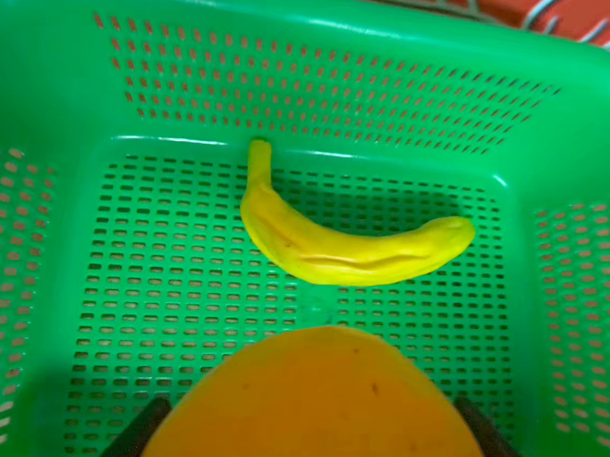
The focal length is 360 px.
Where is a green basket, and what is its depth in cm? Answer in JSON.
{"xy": [30, 275], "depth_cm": 19.0}
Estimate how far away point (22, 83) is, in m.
0.167
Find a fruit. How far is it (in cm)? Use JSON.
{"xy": [281, 410], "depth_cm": 6.2}
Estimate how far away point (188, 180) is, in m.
0.231
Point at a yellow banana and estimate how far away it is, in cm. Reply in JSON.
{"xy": [327, 257], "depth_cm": 20.5}
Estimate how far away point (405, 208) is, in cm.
25.2
